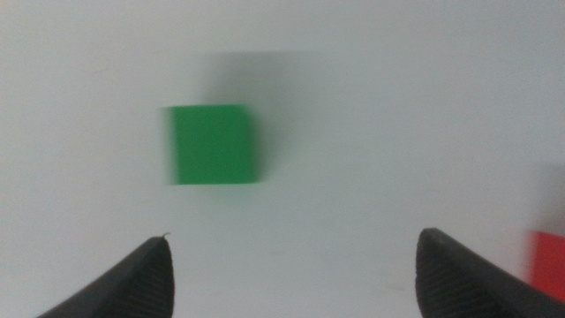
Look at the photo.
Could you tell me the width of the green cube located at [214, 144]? For the green cube located at [214, 144], the width is 47 millimeters.
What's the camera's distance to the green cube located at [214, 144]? From the lens, the green cube located at [214, 144] is about 240 millimeters away.
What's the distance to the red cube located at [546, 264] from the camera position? Seen from the camera, the red cube located at [546, 264] lies at a depth of 261 millimeters.
